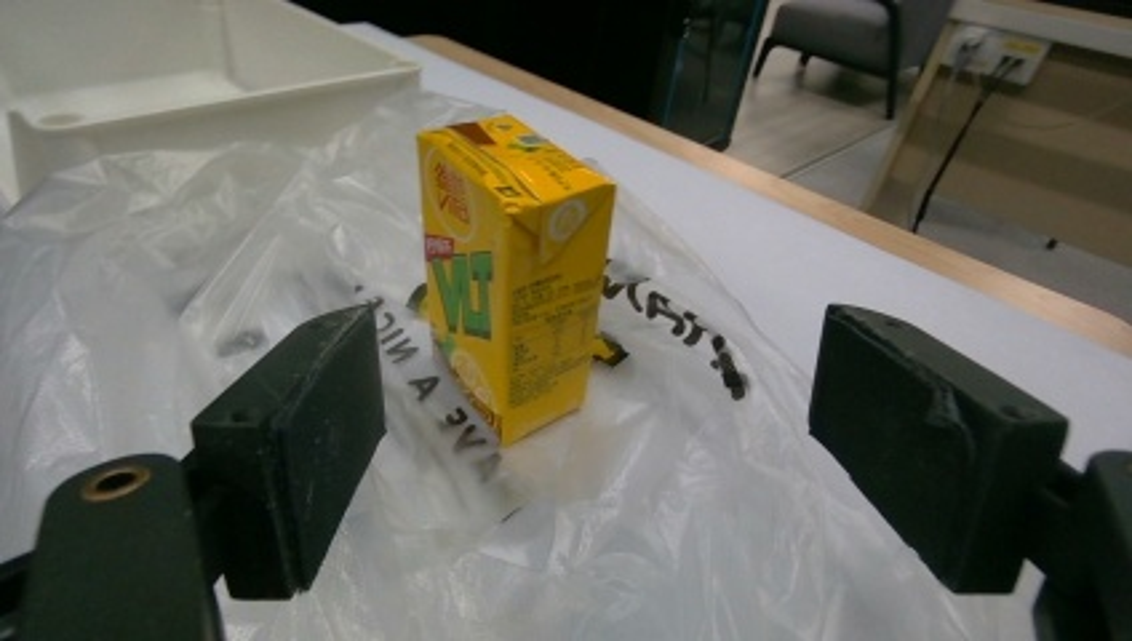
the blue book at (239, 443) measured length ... not visible
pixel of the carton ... (516, 273)
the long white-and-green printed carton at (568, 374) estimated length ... can't see any long white-and-green printed carton
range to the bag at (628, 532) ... 20.2 centimeters
